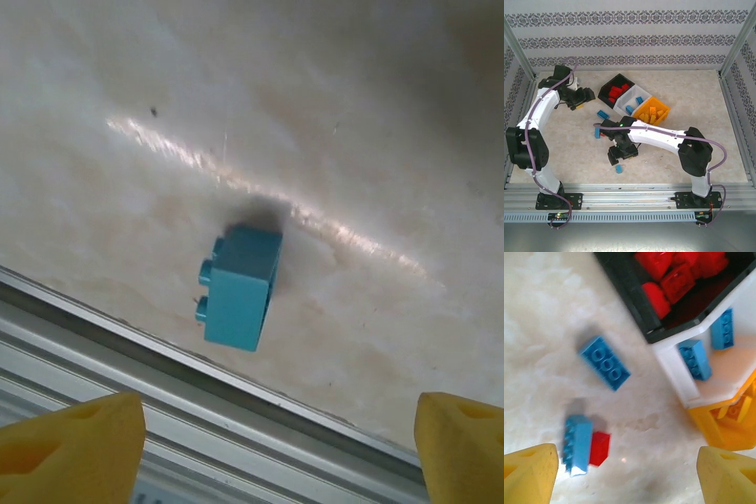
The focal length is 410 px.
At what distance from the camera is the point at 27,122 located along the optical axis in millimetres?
155

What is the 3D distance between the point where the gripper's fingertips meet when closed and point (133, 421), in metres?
0.032

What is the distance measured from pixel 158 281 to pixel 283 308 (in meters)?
0.054

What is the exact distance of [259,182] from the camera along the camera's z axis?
148 mm

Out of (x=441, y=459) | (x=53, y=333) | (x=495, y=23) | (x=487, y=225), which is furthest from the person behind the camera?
(x=53, y=333)

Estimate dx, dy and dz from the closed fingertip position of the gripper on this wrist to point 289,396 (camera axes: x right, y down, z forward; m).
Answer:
(0.012, 0.034, 0.107)

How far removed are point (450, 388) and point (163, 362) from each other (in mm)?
139

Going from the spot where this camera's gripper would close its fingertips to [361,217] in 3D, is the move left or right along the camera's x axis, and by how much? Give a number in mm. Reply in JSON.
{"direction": "right", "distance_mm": 33}

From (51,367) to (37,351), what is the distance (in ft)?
0.036

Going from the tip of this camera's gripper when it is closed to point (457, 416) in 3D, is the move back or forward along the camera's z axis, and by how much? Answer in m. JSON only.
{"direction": "back", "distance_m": 0.019}

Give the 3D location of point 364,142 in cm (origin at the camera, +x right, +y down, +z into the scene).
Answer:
(3.7, -3.6, 13.3)

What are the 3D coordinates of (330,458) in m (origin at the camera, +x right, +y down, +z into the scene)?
(0.042, 0.110, 0.216)

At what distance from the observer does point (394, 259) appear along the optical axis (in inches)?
5.97

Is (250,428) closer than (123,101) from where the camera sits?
No

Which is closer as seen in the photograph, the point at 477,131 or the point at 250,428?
the point at 477,131

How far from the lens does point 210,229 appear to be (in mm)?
161

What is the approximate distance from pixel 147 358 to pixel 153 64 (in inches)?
5.63

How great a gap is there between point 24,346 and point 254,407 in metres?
0.123

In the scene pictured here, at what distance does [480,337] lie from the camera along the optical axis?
0.161 m

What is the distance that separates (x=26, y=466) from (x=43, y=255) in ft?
0.424

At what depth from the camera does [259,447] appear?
0.222 meters

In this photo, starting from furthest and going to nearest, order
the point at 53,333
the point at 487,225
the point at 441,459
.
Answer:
the point at 53,333 > the point at 487,225 > the point at 441,459

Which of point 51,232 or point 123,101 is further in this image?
point 51,232

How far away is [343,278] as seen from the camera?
0.525ft

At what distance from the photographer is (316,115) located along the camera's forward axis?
0.132 m

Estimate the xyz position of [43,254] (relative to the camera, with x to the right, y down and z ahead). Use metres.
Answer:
(-0.091, 0.001, 0.186)

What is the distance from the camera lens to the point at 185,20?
127 mm
